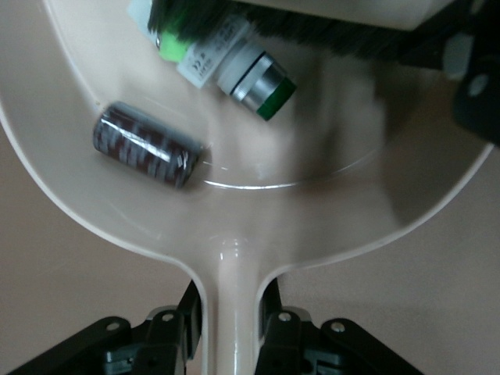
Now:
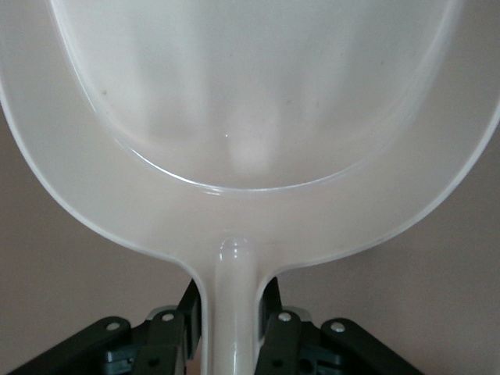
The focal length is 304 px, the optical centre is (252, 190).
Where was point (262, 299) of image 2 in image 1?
on the gripper
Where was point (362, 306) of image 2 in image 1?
hidden
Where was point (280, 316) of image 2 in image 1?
on the gripper
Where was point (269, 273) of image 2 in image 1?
moved
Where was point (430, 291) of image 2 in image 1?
[440, 354]
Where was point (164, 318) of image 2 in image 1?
on the gripper
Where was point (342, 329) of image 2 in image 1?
on the gripper
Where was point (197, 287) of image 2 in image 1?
on the gripper
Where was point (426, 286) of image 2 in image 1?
[435, 348]
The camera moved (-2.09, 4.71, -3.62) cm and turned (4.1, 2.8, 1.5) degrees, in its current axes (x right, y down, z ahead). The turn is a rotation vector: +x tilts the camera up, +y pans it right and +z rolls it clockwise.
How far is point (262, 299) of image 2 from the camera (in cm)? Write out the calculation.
In image 1: it moves with the camera, so can't triangulate
Depth ≈ 14.0 cm
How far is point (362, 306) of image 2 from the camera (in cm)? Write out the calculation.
In image 1: hidden, so can't triangulate
Depth ≈ 26.4 cm
